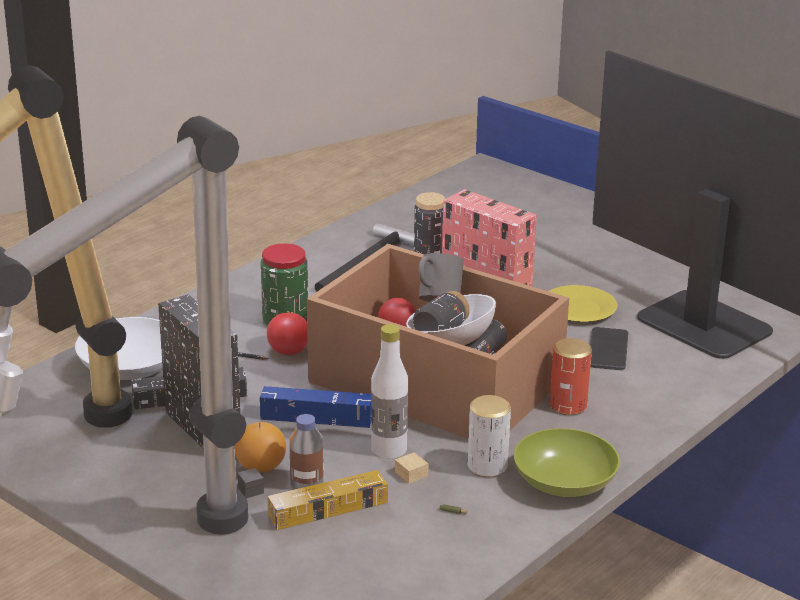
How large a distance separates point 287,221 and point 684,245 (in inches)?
98.42

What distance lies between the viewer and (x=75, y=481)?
2.581m

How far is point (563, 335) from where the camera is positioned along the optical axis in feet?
9.249

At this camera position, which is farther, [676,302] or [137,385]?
[676,302]

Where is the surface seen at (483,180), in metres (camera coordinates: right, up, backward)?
(0.191, 0.274, -3.644)

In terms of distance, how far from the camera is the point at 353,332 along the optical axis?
2.751 meters

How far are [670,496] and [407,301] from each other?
119.0 cm

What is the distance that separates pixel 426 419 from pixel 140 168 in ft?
2.661

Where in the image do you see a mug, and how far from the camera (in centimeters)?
(439,275), 282.9 centimeters

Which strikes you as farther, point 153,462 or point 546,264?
point 546,264

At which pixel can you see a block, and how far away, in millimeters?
[411, 467], 2584 millimeters

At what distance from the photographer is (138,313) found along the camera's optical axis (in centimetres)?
477.8

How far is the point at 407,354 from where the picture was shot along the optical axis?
270.3 cm

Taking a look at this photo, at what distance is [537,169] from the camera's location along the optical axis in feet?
12.092

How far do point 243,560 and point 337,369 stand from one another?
1.645 ft

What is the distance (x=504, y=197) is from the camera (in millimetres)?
3564

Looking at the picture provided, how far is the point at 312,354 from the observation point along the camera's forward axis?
9.274 ft

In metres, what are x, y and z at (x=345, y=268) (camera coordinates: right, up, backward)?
(-0.110, 0.063, -3.199)

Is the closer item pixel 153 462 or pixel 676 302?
pixel 153 462
